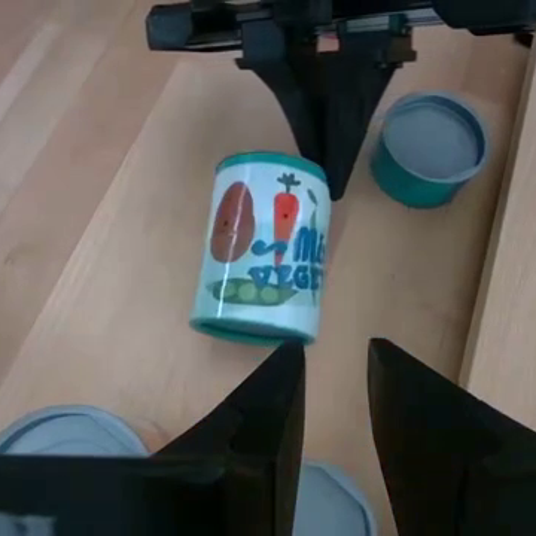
The teal can at column 431, row 151 is how far from the camera?
Answer:
28.5 centimeters.
Hey, how wide's the teal can at column 431, row 151?
Answer:
7.3 centimeters.
